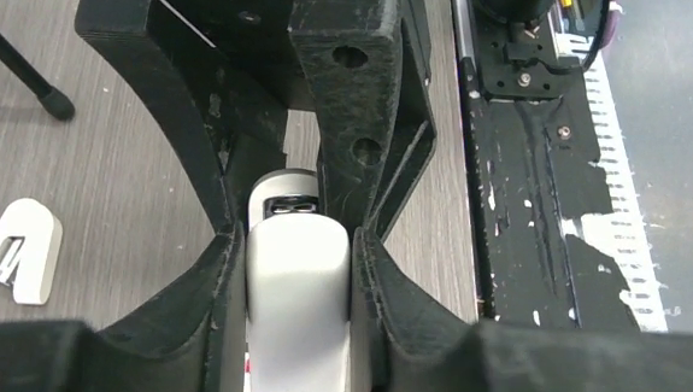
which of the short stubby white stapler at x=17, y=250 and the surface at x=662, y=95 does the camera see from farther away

The surface at x=662, y=95

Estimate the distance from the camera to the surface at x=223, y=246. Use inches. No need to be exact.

5 in

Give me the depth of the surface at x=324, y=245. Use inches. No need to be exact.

5 in

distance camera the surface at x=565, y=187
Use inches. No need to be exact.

17 in

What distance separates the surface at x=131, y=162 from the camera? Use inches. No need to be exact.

15 in

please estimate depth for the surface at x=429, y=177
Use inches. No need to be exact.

16 in

